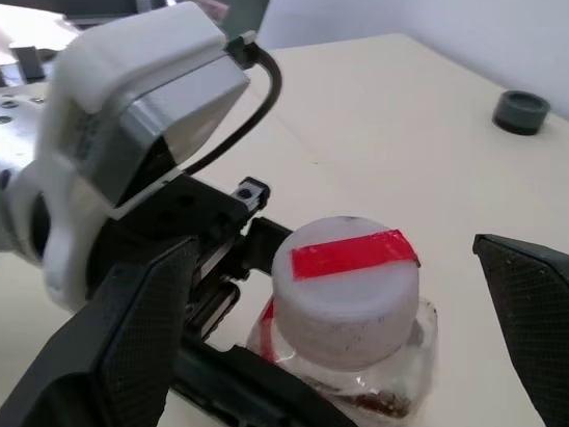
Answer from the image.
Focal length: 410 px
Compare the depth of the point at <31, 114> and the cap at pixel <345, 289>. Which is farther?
point at <31, 114>
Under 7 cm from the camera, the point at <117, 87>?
no
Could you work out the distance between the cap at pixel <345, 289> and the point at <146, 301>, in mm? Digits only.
49
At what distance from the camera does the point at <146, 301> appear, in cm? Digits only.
7.3
